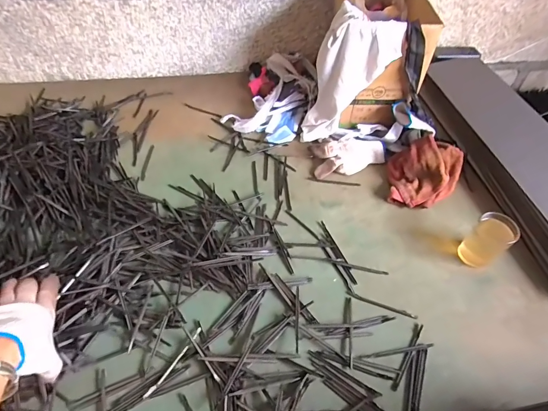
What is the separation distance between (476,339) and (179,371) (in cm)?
41.9

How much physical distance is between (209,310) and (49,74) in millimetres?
824

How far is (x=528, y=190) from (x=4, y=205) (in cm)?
109.9

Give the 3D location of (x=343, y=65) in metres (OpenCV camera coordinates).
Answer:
(0.133, -0.267, 0.642)

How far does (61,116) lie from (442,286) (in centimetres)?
85.1

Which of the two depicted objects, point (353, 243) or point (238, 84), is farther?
point (238, 84)

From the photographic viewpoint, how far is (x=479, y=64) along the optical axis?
2.731ft

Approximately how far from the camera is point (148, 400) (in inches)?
16.90

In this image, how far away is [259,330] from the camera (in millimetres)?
487

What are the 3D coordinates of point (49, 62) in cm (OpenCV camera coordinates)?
(-58.9, -37.3, 87.6)

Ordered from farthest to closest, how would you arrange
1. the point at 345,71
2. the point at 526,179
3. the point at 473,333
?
the point at 526,179, the point at 345,71, the point at 473,333

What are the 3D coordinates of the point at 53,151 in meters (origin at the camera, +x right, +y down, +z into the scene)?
(-0.434, -0.107, 0.661)

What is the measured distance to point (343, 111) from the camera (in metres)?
0.727

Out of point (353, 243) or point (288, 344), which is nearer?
point (288, 344)

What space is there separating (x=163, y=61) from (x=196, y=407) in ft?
2.734

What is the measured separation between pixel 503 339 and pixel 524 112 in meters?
0.522

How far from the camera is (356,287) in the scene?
0.530 metres

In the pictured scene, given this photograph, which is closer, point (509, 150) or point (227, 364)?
point (227, 364)

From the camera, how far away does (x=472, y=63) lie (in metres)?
0.849

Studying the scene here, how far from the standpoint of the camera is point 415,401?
0.430 meters

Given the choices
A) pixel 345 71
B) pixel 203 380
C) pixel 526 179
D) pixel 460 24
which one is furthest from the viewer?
pixel 460 24

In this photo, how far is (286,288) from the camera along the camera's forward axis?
52.2cm

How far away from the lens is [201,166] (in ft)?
2.315
